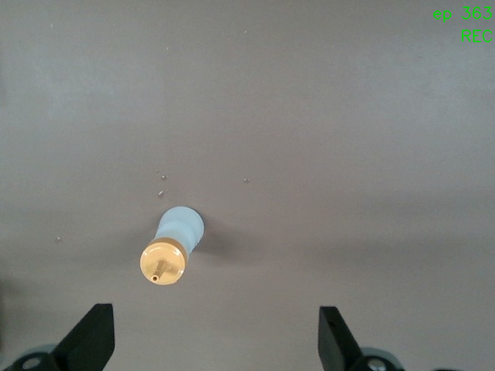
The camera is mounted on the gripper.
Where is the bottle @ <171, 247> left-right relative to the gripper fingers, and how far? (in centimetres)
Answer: left: 6.9
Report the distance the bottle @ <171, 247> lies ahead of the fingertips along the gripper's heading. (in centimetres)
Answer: 23.8
